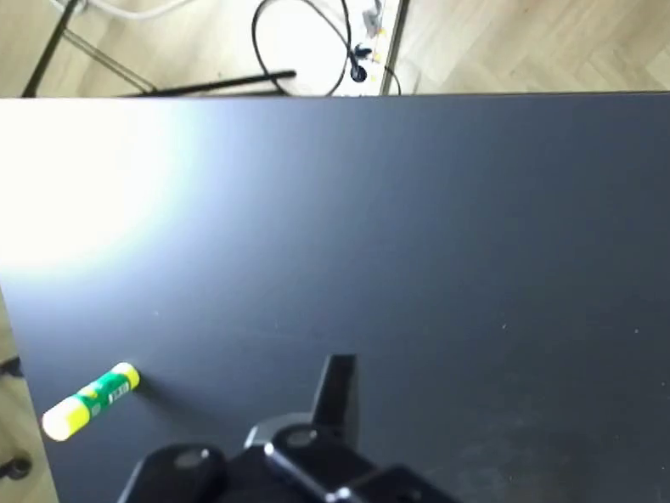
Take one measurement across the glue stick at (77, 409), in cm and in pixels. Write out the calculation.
True size ≈ 11.5 cm
Opposite edges: (46, 433), (134, 368)
Size in the image = √((134 - 46)² + (433 - 368)²) = 109 px
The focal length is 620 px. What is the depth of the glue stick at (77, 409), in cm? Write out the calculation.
Distance from the camera = focal length × true size / size in the image = 620 × 11.5 / 109 = 65.4 cm
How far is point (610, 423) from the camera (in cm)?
61.4
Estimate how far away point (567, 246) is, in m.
0.558
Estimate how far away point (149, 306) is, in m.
0.681
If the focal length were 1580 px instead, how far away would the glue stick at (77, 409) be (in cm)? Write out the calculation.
Distance from the camera = focal length × true size / size in the image = 1580 × 11.5 / 109 = 166.7 cm
